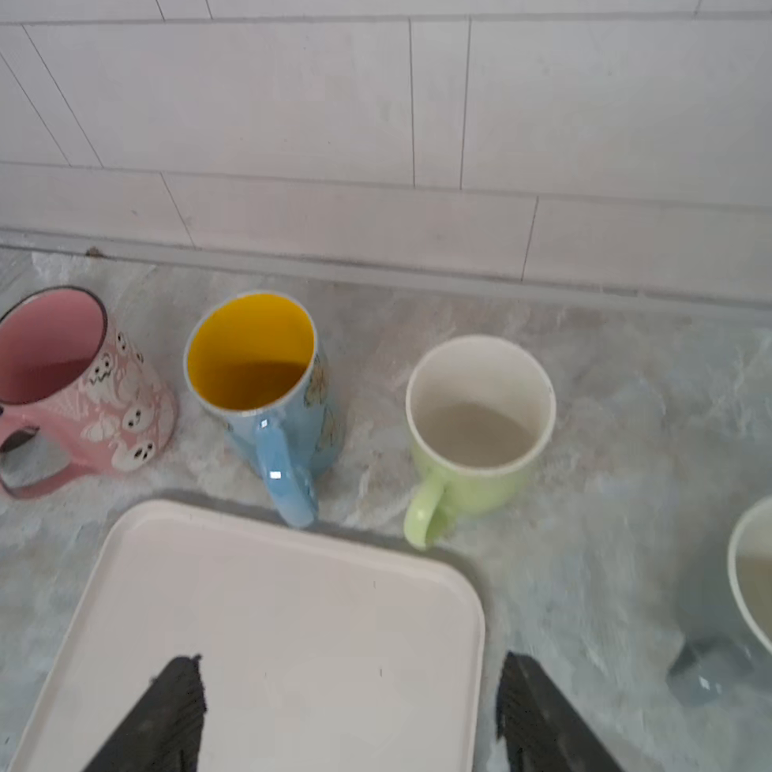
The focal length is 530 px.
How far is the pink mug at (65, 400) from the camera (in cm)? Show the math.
True span ≈ 12.7 cm
Opposite edges: (36, 293), (86, 475)
Apparent span = √((86 − 36)² + (475 − 293)²) = 189 px
Distance = focal length × true span / apparent span = 530 × 12.7 / 189 = 35.6 cm
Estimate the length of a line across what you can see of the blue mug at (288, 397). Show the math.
True span ≈ 6.9 cm
Opposite edges: (230, 439), (327, 369)
Apparent span = √((327 − 230)² + (439 − 369)²) = 120 px
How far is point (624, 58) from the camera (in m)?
0.319
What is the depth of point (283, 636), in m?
0.347
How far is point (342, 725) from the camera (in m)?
0.319
